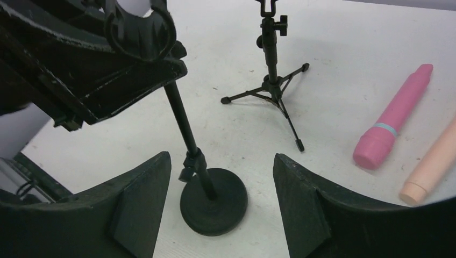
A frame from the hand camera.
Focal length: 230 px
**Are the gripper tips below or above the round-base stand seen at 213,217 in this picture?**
In the picture, the gripper tips are above the round-base stand seen at 213,217.

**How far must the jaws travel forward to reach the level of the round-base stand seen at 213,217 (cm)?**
5.2 centimeters ahead.

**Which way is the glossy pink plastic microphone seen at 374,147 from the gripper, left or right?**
My answer: right.

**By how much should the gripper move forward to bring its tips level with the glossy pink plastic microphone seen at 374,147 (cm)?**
12.0 centimeters forward.

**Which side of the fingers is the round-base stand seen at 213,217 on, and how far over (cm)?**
Should be 1.8 centimeters left.

